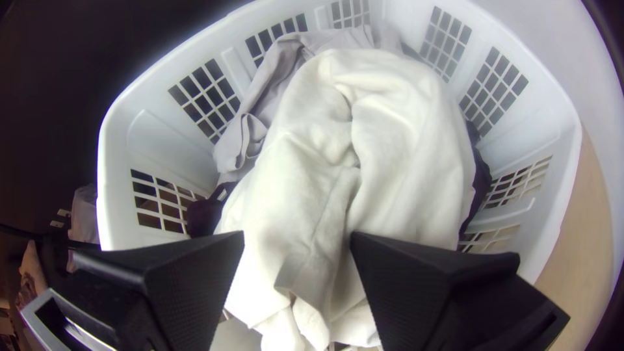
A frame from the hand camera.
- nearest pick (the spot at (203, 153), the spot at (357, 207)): spot at (357, 207)
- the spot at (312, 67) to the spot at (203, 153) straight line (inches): 10.6
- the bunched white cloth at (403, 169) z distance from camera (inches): 4.4
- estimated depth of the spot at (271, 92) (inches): 13.2
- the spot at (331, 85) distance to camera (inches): 5.2
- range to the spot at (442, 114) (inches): 4.1
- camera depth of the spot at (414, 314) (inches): 2.2
